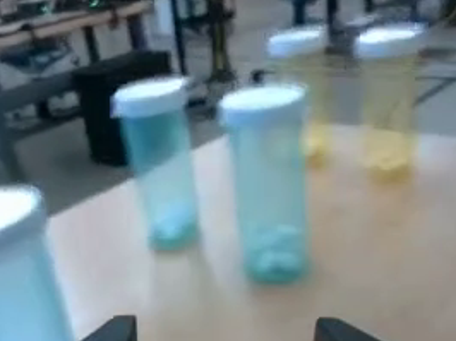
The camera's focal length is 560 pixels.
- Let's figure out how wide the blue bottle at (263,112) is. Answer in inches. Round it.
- 1in, roughly.
